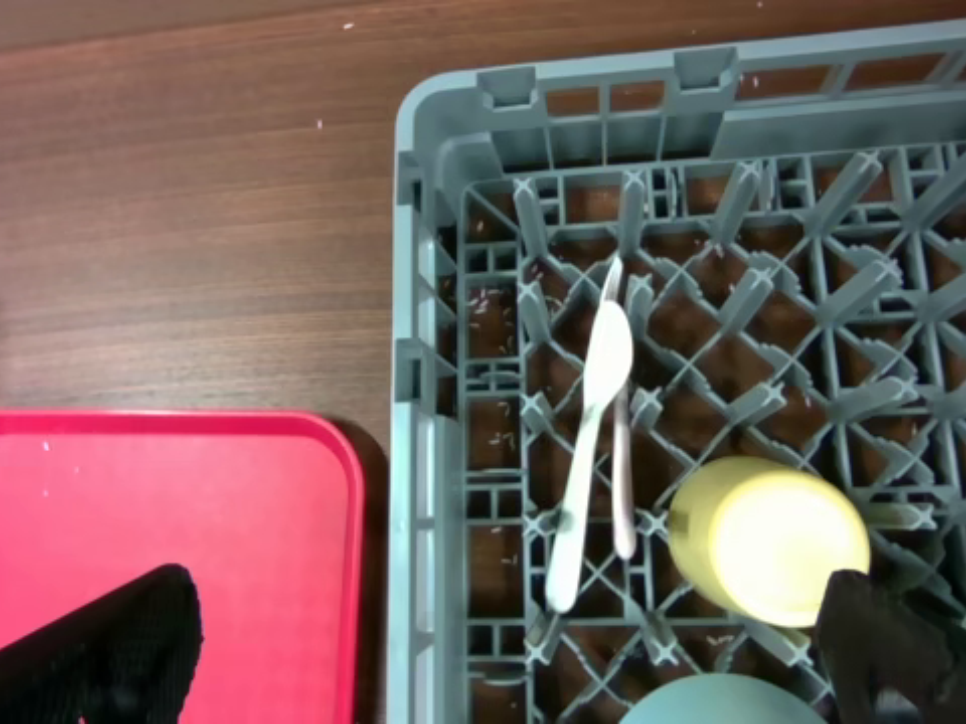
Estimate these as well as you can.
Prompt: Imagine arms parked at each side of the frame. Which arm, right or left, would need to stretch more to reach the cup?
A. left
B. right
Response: A. left

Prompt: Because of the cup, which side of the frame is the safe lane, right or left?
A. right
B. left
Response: B. left

